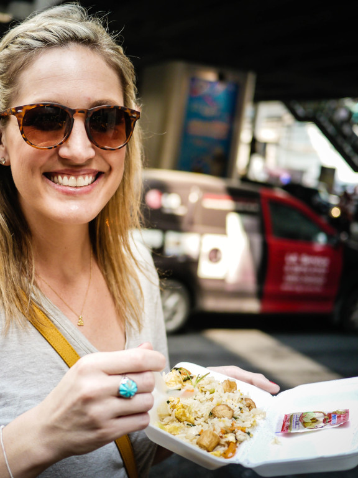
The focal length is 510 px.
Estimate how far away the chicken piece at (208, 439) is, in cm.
124.1
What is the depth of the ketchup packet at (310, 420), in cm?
128.2
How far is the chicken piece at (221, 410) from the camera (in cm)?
135.9
